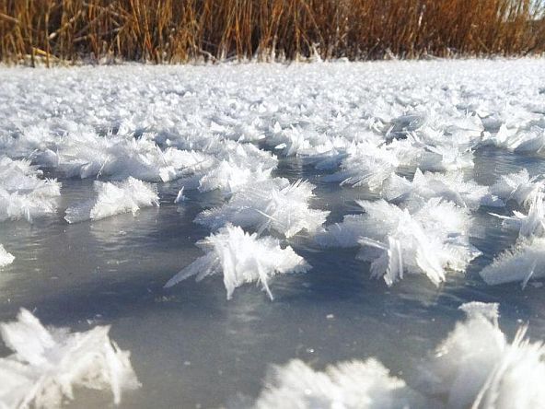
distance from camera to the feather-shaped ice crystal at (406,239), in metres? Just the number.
0.368
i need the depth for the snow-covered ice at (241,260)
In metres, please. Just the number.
0.356
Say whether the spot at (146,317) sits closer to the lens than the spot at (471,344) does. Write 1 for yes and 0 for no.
0
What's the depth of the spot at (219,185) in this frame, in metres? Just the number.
0.511
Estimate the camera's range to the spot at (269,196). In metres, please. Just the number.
0.433
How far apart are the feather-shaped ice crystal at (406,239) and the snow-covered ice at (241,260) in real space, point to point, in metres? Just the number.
0.063
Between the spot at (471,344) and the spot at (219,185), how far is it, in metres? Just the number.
0.254
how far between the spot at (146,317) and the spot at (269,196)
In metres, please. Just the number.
0.115
